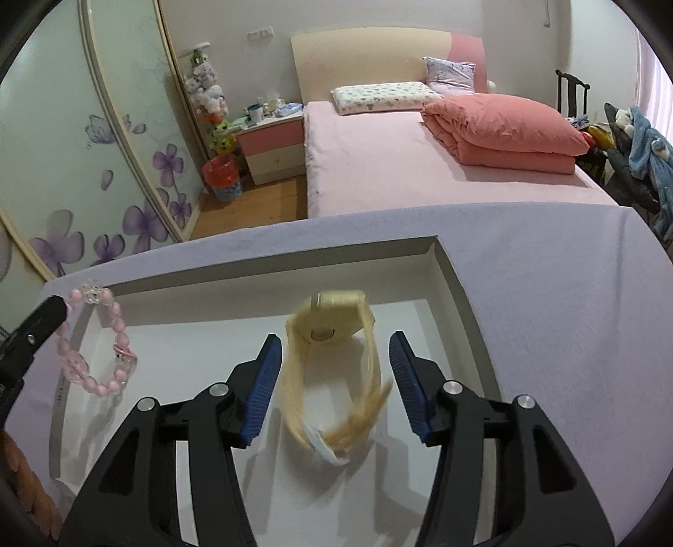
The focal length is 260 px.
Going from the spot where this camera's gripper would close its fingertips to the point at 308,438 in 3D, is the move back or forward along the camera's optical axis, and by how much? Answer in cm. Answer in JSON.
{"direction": "back", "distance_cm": 2.6}

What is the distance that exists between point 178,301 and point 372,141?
3.594 feet

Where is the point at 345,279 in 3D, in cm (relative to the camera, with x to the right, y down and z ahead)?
(0.7, 0.4, 17.8)

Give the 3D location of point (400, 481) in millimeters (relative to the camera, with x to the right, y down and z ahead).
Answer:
(34, 108, 100)

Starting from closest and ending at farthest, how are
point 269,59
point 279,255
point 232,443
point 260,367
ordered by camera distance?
point 232,443 → point 260,367 → point 279,255 → point 269,59

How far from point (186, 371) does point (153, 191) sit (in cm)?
144.7

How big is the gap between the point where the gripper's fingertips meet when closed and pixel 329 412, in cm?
4.2

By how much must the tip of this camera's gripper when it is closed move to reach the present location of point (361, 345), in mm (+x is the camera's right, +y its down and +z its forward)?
(15, 8, 27)

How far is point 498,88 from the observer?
1469 millimetres

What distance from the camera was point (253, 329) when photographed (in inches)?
6.81

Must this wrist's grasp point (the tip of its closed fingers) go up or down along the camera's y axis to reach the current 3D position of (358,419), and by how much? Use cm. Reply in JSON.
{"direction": "down", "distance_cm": 3.4}

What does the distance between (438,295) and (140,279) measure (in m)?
0.239

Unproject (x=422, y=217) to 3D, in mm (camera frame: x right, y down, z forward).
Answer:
(80, -52, 227)

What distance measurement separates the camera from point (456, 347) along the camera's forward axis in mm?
137

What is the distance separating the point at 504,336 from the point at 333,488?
0.141 m

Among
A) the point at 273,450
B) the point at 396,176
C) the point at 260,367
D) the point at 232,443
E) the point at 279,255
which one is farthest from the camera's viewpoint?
the point at 396,176

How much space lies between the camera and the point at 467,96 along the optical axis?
33.36 inches

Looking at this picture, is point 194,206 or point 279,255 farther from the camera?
point 194,206

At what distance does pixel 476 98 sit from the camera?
0.806 m

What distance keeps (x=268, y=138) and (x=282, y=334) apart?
5.594ft

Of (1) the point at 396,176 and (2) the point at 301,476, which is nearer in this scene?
(2) the point at 301,476

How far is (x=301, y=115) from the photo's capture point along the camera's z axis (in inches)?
56.53

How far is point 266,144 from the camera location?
156.0 centimetres

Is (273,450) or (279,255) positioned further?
(279,255)

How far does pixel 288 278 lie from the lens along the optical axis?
0.178 m

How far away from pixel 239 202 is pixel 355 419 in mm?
1814

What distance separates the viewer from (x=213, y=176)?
1559mm
